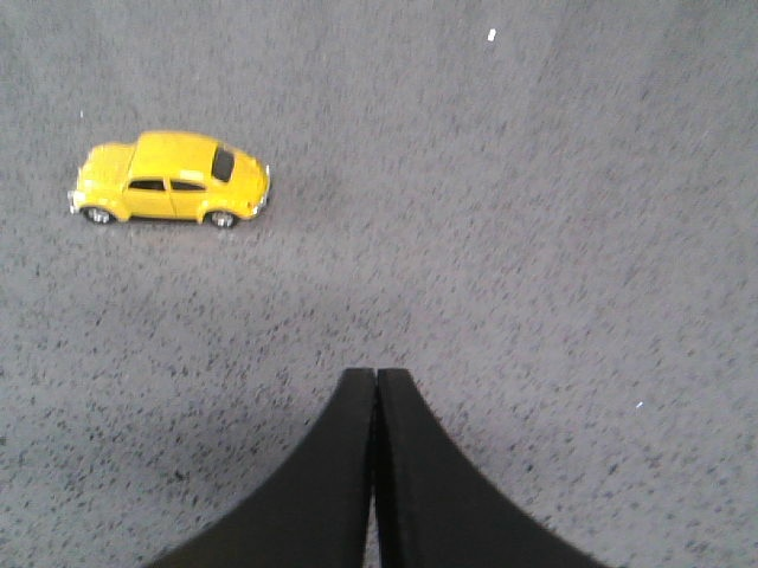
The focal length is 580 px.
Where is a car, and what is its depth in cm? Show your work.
Pixel: (169, 174)
Edge pixels: (79, 176), (271, 181)
Span in the image = √((271 - 79)² + (181 - 176)²) = 192 px
Physical span ≈ 10.5 cm
Depth = focal length × physical span / span in the image = 580 × 10.5 / 192 = 31.7 cm
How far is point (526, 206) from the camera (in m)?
0.36
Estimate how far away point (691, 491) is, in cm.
26.4
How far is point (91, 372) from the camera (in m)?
0.29
